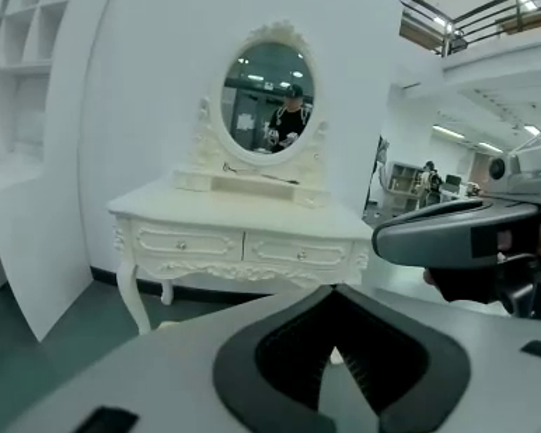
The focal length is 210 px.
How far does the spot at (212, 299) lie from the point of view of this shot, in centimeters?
137.8 centimeters
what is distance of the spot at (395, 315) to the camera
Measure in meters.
0.073 meters
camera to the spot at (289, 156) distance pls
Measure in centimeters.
99.0 centimeters
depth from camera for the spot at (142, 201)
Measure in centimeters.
75.9 centimeters
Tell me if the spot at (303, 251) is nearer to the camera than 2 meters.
yes
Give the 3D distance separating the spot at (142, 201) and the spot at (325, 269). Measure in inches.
28.1 inches
